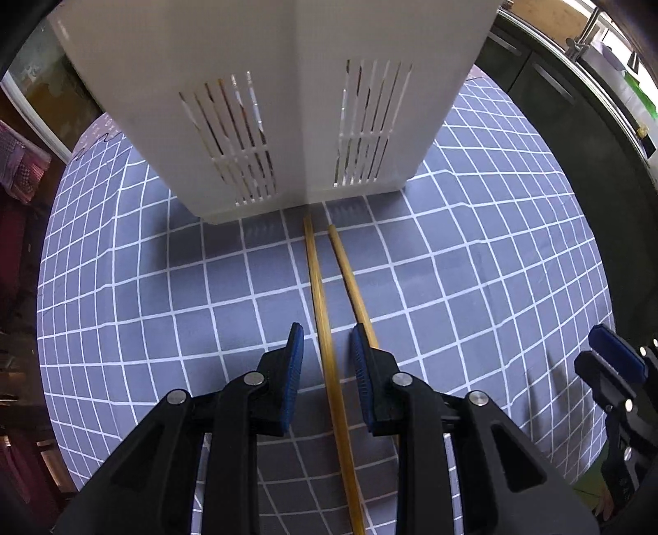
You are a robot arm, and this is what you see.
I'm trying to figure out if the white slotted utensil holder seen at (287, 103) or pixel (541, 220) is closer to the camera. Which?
the white slotted utensil holder seen at (287, 103)
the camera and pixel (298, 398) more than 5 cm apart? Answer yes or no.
yes
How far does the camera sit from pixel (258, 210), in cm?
approximately 14.1 cm
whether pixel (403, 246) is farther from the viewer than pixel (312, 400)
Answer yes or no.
yes
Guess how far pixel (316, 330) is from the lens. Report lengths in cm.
approximately 13.0 cm
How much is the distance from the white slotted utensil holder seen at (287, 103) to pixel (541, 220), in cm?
approximately 21.5 cm
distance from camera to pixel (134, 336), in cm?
approximately 12.3 cm
